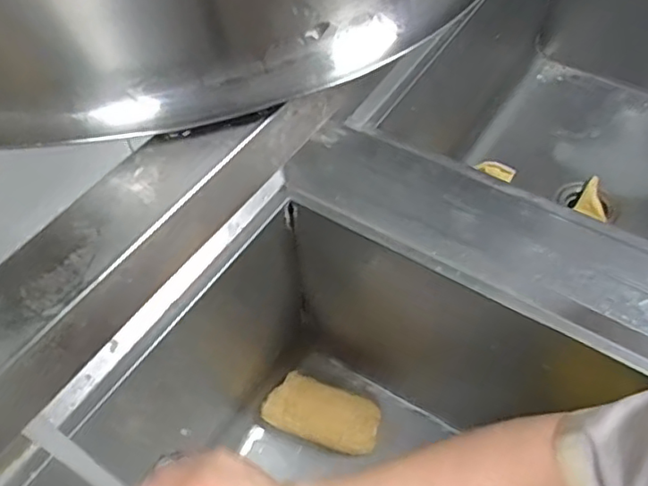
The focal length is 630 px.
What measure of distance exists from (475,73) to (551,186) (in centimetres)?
32.8

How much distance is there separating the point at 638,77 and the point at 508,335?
3.355 feet

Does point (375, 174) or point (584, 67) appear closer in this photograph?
point (375, 174)

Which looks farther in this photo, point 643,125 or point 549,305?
point 643,125

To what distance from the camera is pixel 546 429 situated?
1.338 ft

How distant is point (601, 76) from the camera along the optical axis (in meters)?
1.475

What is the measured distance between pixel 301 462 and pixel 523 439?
0.611m

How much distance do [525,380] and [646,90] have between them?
3.287ft

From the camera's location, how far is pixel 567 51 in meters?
1.474

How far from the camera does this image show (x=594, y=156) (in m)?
1.357

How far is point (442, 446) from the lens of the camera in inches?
17.20

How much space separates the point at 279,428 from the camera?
0.959 m

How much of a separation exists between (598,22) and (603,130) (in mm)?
243

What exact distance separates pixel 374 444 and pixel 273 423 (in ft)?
0.510

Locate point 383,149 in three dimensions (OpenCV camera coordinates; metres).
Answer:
(0.076, -0.119, 0.799)

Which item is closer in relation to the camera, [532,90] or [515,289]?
[515,289]

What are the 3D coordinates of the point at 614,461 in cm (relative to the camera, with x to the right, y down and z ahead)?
(16.8, 12.6, 36.1)

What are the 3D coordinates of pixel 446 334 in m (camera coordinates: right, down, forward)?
(0.151, 0.113, 0.775)

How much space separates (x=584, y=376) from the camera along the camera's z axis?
2.193 ft

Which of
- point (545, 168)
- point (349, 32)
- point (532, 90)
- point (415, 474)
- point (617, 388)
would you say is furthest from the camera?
point (532, 90)

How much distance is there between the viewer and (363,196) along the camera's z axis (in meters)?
0.746

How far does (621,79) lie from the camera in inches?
57.16

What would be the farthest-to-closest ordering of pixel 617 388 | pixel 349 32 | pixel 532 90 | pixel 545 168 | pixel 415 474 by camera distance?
pixel 532 90
pixel 545 168
pixel 617 388
pixel 415 474
pixel 349 32
